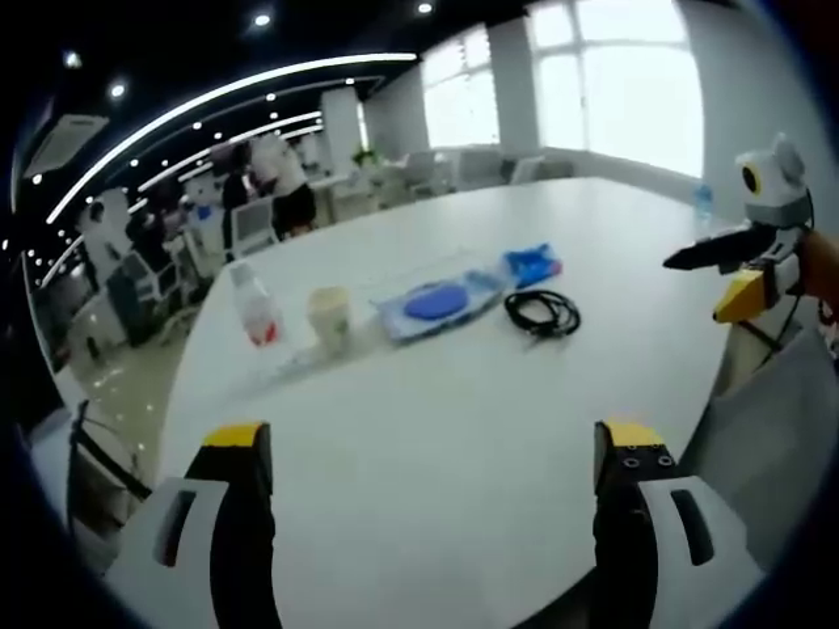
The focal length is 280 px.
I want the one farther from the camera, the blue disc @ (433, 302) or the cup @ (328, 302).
The blue disc
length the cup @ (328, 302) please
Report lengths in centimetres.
9.5 cm
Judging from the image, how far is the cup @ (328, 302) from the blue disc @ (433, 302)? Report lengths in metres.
0.169 m
